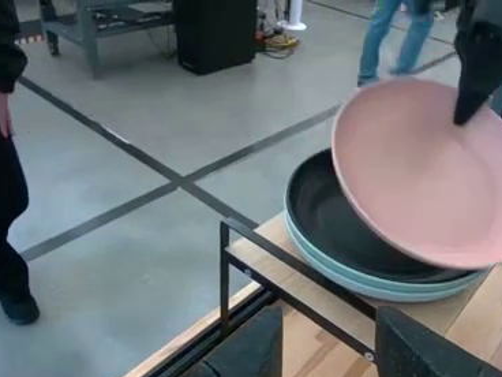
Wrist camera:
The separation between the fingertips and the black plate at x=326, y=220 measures 12.2 in.
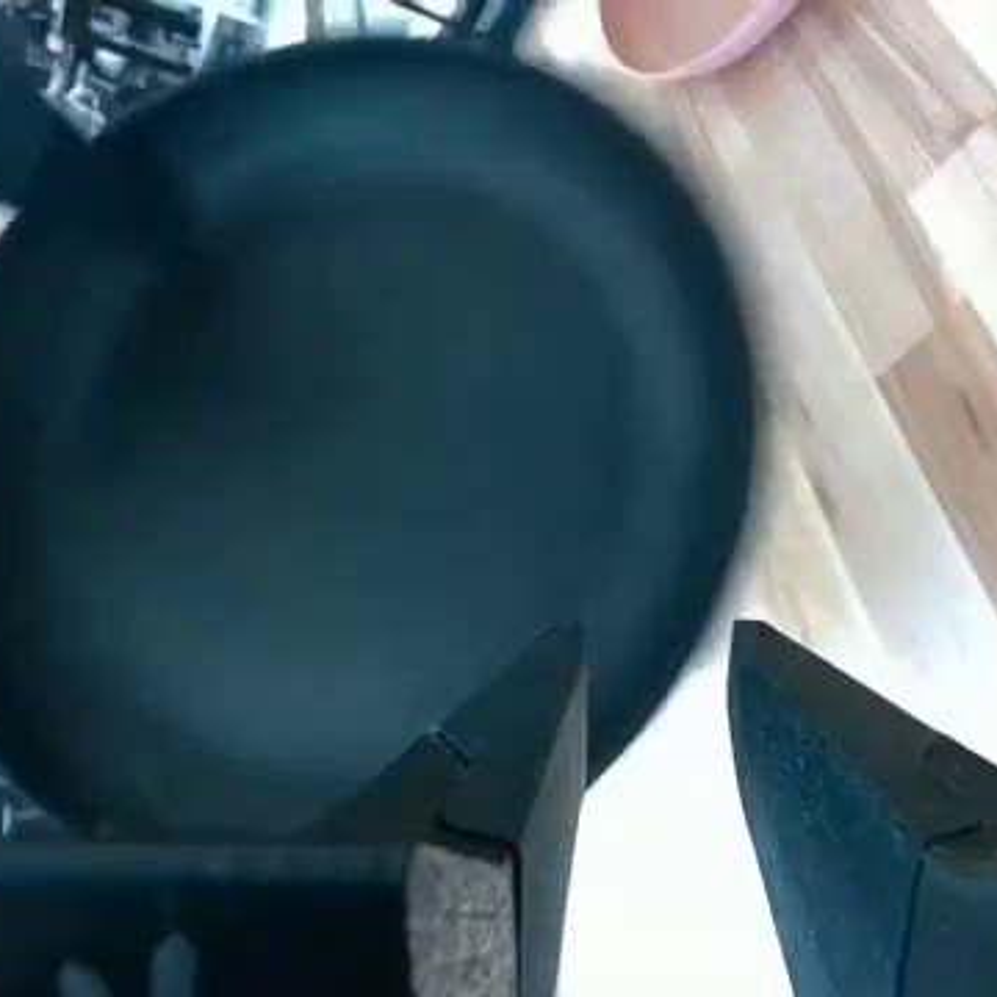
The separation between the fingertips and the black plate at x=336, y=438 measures 5.4 in.
